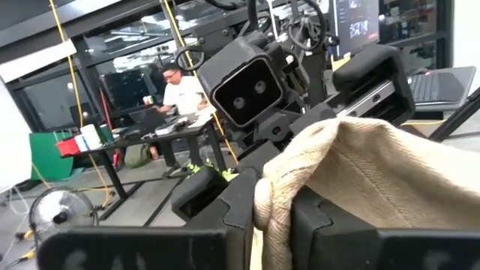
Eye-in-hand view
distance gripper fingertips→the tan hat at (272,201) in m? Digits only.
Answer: 0.030
